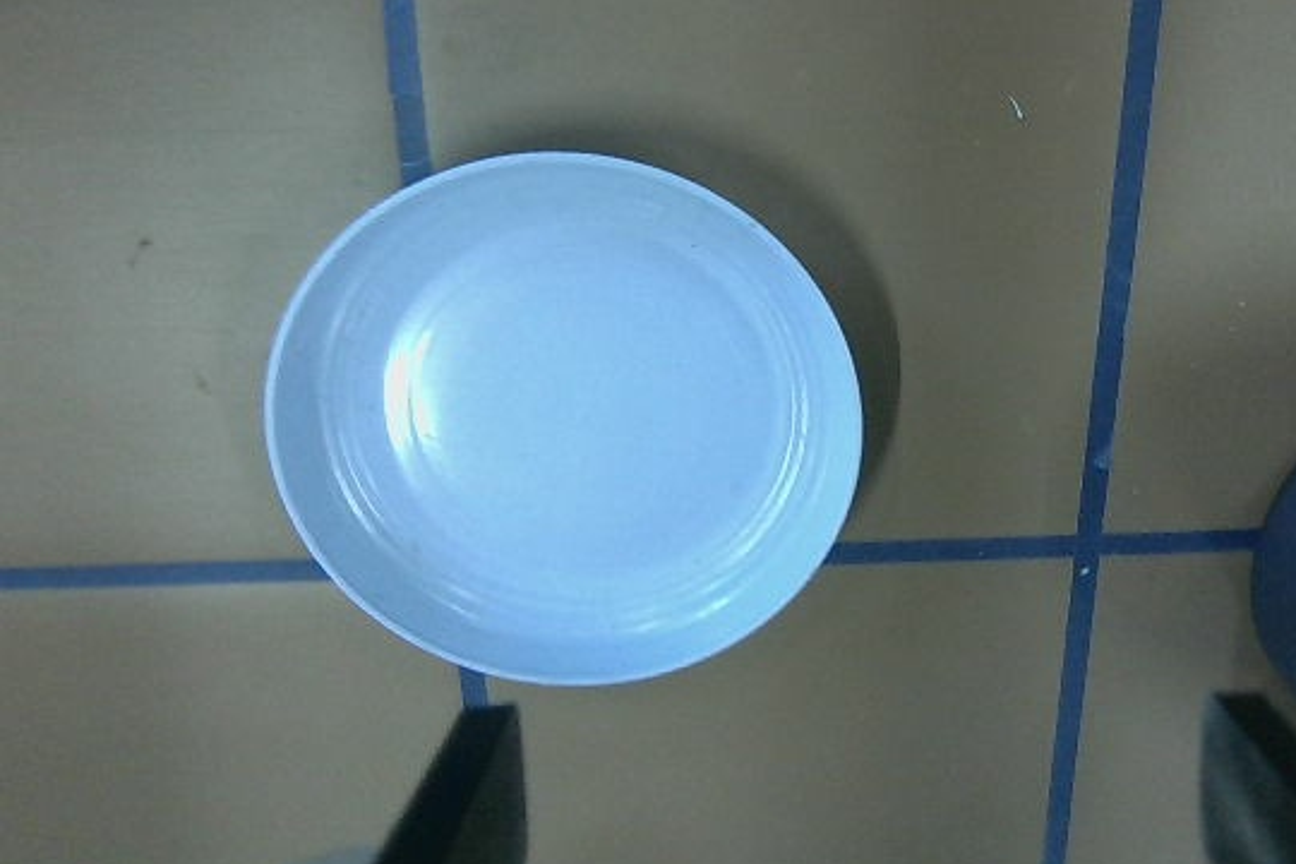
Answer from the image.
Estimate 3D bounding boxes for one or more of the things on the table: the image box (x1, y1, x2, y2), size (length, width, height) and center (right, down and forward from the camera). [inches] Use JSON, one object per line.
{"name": "light blue plate", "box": [266, 154, 862, 684], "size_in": [7.8, 7.7, 0.8], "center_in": [-1.0, -0.1, 15.9]}

